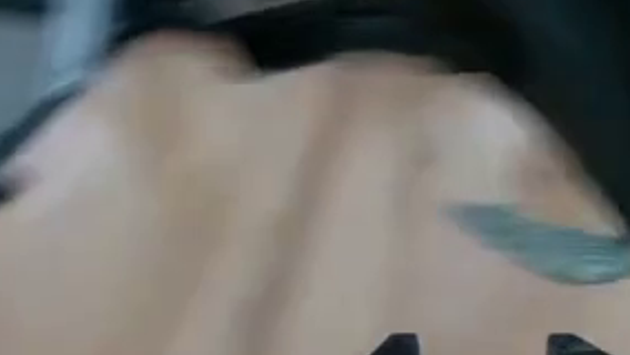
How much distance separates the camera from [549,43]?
0.140 meters

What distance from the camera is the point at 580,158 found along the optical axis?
137 millimetres

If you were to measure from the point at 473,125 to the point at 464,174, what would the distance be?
0.062m

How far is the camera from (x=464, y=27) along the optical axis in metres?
0.159

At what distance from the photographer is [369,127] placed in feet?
1.544

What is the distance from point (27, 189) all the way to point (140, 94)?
0.122 metres

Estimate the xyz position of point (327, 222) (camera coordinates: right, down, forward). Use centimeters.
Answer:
(0.8, 2.4, 38.2)

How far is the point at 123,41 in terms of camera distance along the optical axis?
588 millimetres

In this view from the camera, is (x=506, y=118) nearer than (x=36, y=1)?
Yes

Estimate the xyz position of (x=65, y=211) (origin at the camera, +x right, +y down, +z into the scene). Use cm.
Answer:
(-12.8, 1.9, 39.5)

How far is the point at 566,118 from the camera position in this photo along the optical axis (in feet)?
0.456

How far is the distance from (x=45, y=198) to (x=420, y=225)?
20.1 centimetres

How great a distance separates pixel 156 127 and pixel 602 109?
0.370 m

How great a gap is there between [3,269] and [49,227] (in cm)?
3.5

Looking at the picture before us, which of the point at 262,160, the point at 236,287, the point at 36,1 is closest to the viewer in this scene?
the point at 236,287

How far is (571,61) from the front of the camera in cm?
13.8

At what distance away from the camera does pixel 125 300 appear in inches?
13.20

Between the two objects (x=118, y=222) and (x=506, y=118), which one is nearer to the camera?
(x=118, y=222)

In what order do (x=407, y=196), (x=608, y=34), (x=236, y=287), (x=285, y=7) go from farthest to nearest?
(x=407, y=196), (x=236, y=287), (x=285, y=7), (x=608, y=34)

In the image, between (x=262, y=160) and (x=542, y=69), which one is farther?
(x=262, y=160)

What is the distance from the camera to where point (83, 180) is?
0.419 meters

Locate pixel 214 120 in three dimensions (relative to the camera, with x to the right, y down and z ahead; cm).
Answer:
(-6.2, -3.5, 47.7)
